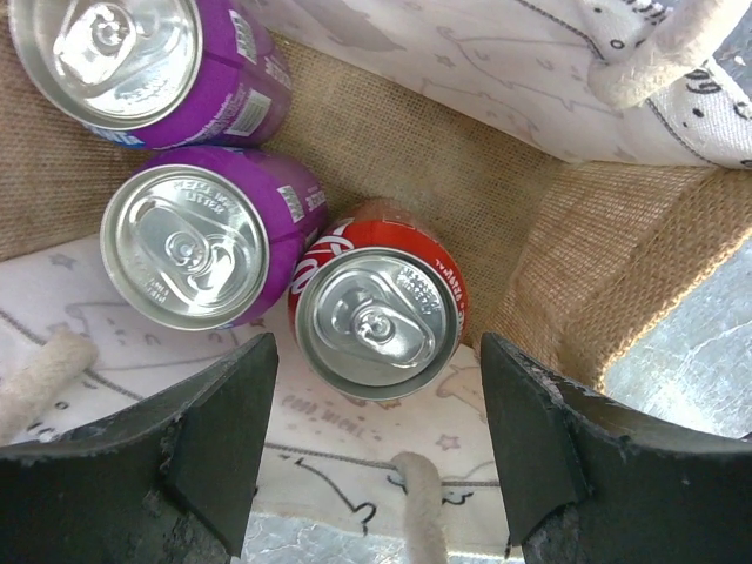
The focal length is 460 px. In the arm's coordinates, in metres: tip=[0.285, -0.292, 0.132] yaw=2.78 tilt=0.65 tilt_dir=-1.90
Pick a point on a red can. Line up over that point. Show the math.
Red can: at (380, 308)
Where the gripper would land: (375, 338)
Error right in the image ≈ 0.001 m
Error up in the image ≈ 0.010 m
Image right, in the arm's axes = (cos(yaw), sin(yaw)) = (cos(2.78), sin(2.78)) = (-0.935, 0.354)
Image up, in the arm's axes = (-sin(yaw), cos(yaw)) = (-0.354, -0.935)
Move = error right × image right + error up × image up = 0.001 × (-0.935, 0.354) + 0.010 × (-0.354, -0.935) = (-0.004, -0.009) m
Goal = tip + move = (0.285, -0.292) + (-0.004, -0.009) = (0.281, -0.301) m
Distance to move = √((-0.004)² + (-0.009)²) = 0.010 m
Lined up to begin with (within 0.02 m)? 0.010 < 0.02, so yes
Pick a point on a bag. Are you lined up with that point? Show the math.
Bag: at (470, 175)
Where the gripper would land: (375, 338)
Error right in the image ≈ 0.047 m
Error up in the image ≈ 0.051 m
Image right, in the arm's axes = (cos(yaw), sin(yaw)) = (cos(2.78), sin(2.78)) = (-0.935, 0.354)
Image up, in the arm's axes = (-sin(yaw), cos(yaw)) = (-0.354, -0.935)
Move = error right × image right + error up × image up = 0.047 × (-0.935, 0.354) + 0.051 × (-0.354, -0.935) = (-0.062, -0.031) m
Goal = tip + move = (0.285, -0.292) + (-0.062, -0.031) = (0.223, -0.323) m
Distance to move = √((-0.062)² + (-0.031)²) = 0.069 m
Lined up (within 0.02 m)? 0.069 ≥ 0.02, so no
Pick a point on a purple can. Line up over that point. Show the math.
Purple can: at (206, 241)
Where the gripper would land: (375, 338)
Error right in the image ≈ -0.053 m
Error up in the image ≈ 0.032 m
Image right, in the arm's axes = (cos(yaw), sin(yaw)) = (cos(2.78), sin(2.78)) = (-0.935, 0.354)
Image up, in the arm's axes = (-sin(yaw), cos(yaw)) = (-0.354, -0.935)
Move = error right × image right + error up × image up = -0.053 × (-0.935, 0.354) + 0.032 × (-0.354, -0.935) = (0.038, -0.049) m
Goal = tip + move = (0.285, -0.292) + (0.038, -0.049) = (0.323, -0.341) m
Distance to move = √(0.038² + (-0.049)²) = 0.062 m
Lined up to begin with (within 0.02 m)? 0.062 ≥ 0.02, so no
